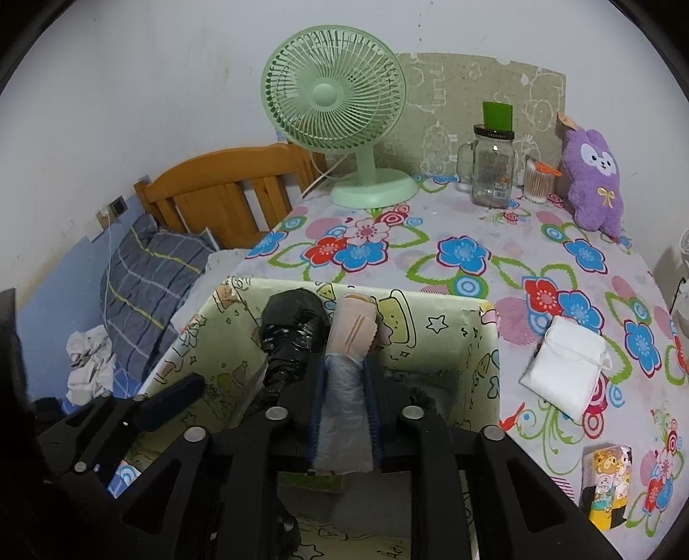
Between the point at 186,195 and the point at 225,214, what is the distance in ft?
0.69

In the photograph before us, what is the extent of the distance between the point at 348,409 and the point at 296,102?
0.39 m

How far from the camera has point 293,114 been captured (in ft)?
1.05

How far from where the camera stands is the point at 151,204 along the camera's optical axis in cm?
93.4

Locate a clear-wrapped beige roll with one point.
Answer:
[351, 340]

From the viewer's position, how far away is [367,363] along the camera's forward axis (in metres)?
0.11

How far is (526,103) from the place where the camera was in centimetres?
32.2

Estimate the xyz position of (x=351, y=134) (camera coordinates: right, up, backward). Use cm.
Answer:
(1.3, 23.3, -33.4)

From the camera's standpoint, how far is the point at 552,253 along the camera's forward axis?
28.9cm

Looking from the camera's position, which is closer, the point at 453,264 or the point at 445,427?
the point at 445,427

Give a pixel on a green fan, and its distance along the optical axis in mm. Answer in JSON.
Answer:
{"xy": [336, 95], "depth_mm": 281}

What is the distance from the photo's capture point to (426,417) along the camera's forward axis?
0.246 ft

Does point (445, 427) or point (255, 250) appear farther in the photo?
point (255, 250)

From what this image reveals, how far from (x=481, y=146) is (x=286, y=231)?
14.21 inches

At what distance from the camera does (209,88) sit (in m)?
0.51

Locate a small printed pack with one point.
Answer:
[605, 485]

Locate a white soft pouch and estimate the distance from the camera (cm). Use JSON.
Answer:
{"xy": [564, 373], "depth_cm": 15.9}

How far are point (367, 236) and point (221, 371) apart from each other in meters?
0.28

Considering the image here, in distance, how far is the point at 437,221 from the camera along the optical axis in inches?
15.16

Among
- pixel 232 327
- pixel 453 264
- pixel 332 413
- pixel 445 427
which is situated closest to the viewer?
pixel 445 427

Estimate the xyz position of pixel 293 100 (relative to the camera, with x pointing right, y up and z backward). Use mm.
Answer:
(-71, 282, -304)
